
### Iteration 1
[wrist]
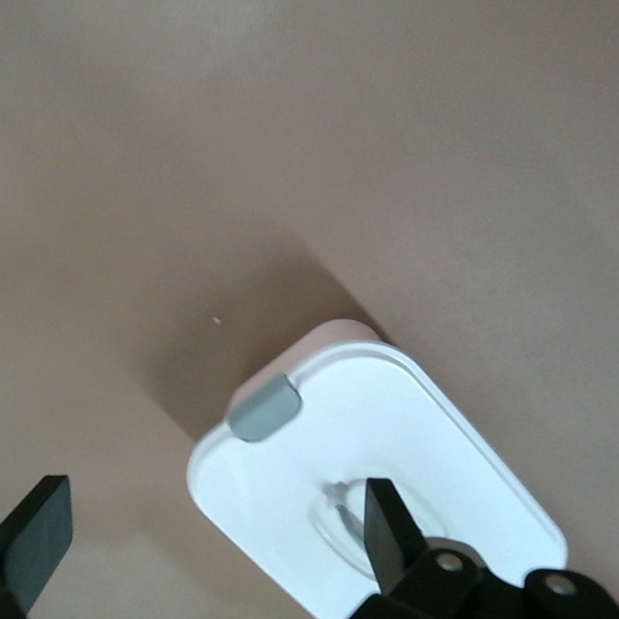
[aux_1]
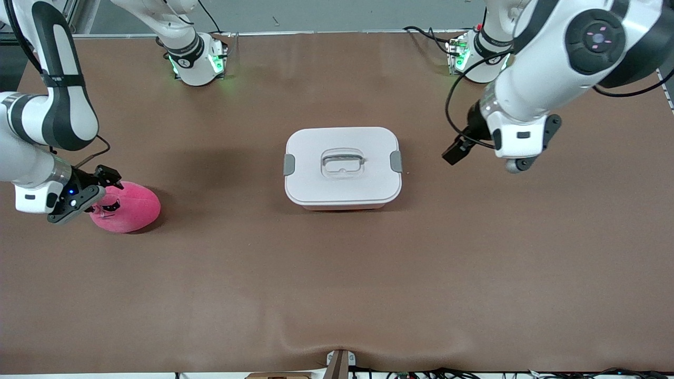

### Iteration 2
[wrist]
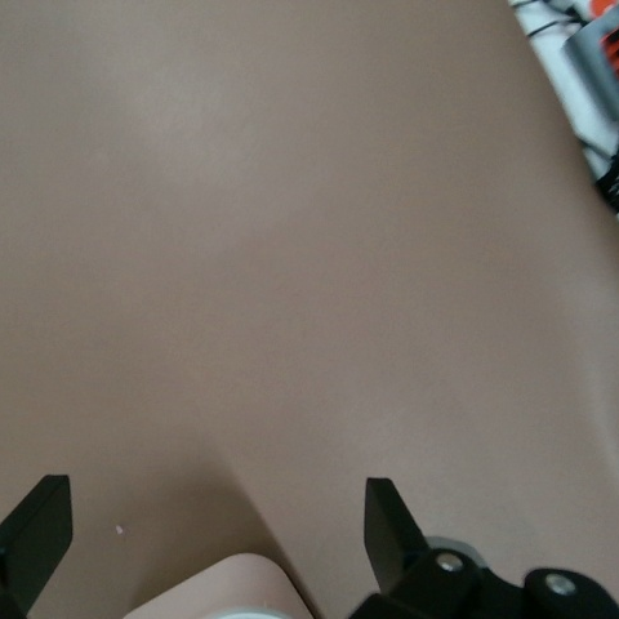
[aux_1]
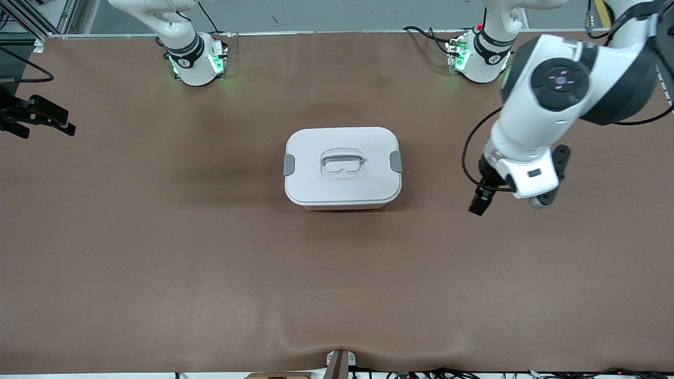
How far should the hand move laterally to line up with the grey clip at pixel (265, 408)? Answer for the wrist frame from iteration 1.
Right: 23mm.

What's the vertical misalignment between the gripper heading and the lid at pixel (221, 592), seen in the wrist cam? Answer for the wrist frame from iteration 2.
Down: 183mm.

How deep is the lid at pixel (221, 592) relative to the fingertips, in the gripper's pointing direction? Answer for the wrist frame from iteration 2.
223mm.

